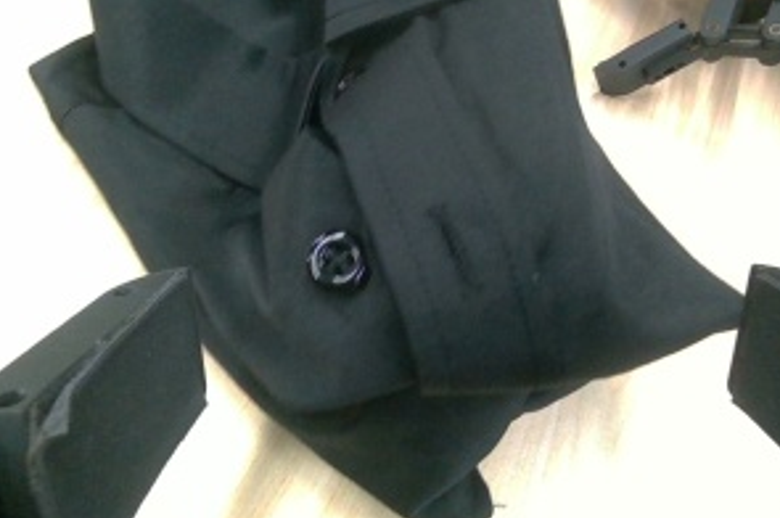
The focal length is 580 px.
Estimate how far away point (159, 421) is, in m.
0.079
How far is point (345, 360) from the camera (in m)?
0.103
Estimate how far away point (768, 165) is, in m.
0.275
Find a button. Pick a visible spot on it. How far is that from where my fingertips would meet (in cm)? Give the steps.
Where the fingertips would meet: at (459, 289), depth ≈ 11.4 cm
Button: at (337, 257), depth ≈ 10.1 cm
Forward = object depth - fingertip depth = 10.1 - 11.4 = -1.3 cm
Right of the fingertips ≈ -2.2 cm
Down from the fingertips ≈ -0.6 cm
Straight-line distance = √(forward² + right² + down²) = √((-1.3)² + (-2.2)² + (-0.6)²) = 2.6 cm
